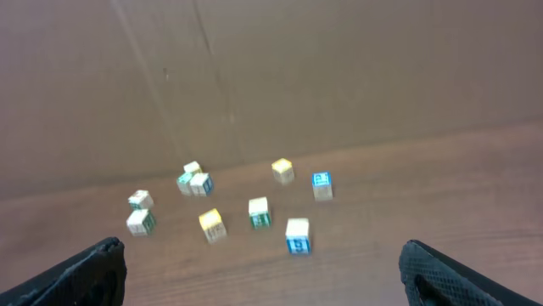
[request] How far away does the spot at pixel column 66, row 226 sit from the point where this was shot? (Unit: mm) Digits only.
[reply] 560
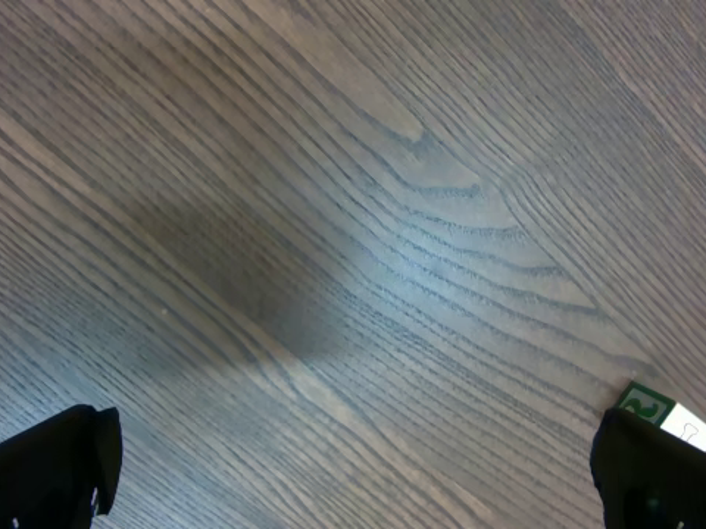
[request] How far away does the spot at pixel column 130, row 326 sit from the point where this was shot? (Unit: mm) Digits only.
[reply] 217
